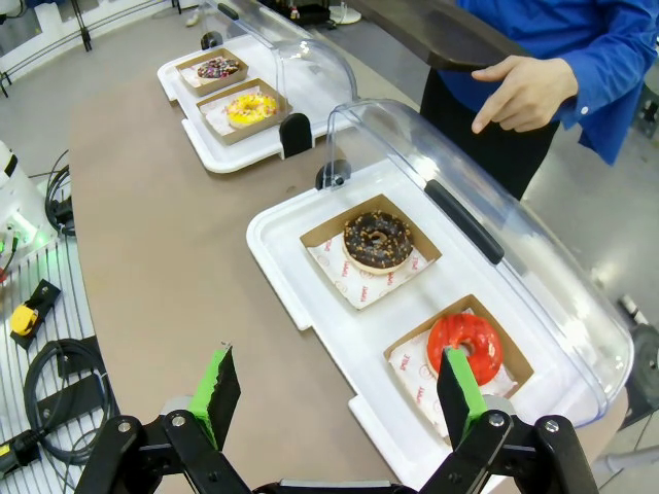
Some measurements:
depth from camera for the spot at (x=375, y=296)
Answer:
Approximately 0.47m.
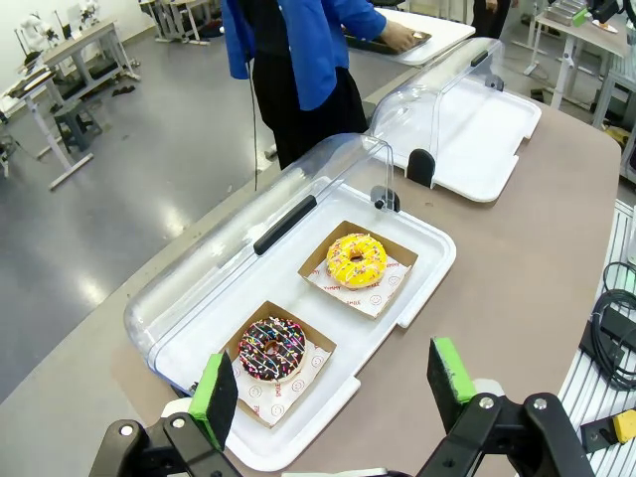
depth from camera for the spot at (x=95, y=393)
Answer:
Approximately 1.16m.
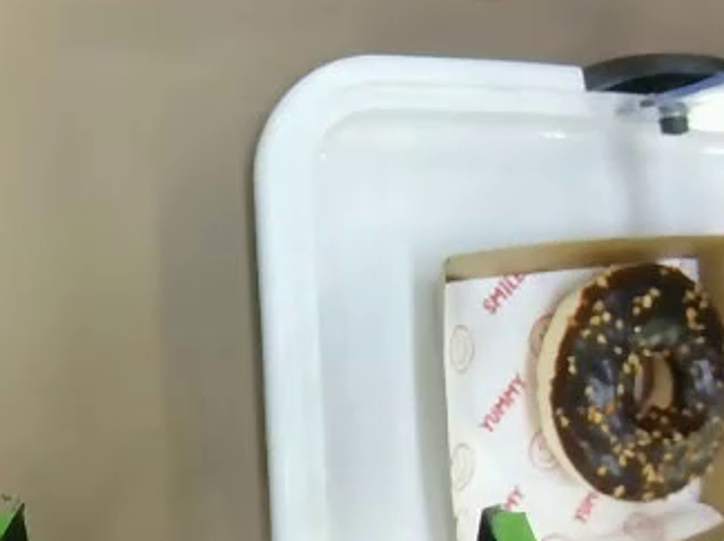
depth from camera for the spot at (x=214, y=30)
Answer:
Approximately 0.29m.
